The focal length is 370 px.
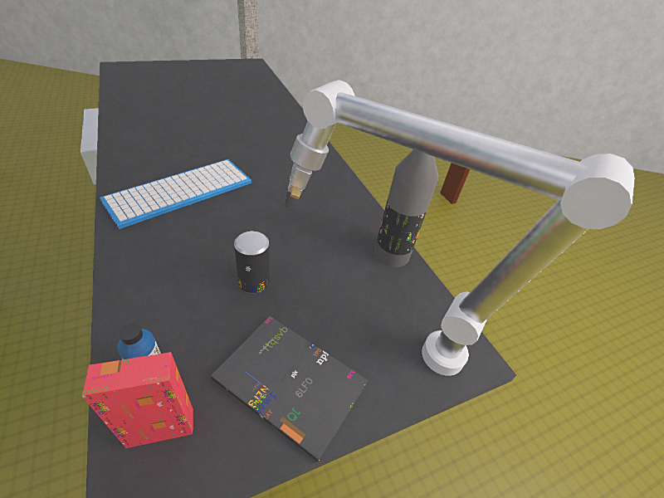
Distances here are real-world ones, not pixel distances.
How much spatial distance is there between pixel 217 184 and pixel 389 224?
49.9cm

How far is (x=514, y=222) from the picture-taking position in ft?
7.55

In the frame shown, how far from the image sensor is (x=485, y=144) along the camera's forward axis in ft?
1.47

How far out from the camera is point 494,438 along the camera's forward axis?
1.33 metres

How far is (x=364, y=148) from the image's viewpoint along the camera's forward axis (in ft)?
9.14

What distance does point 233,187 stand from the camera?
101.0 centimetres

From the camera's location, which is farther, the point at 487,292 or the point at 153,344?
the point at 153,344

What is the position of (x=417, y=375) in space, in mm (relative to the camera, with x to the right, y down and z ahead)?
(158, 232, 670)

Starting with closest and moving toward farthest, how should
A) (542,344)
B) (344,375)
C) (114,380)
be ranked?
(114,380) < (344,375) < (542,344)

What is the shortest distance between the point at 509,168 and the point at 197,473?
587mm

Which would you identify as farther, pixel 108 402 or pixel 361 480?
pixel 361 480

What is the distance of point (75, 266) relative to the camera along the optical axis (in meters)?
1.70

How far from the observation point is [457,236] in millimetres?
2149

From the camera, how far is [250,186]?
1.04 metres

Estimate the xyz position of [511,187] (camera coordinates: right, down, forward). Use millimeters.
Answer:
(1281, -435, 2601)

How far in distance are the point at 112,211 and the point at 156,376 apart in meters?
0.60

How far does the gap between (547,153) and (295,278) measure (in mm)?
538
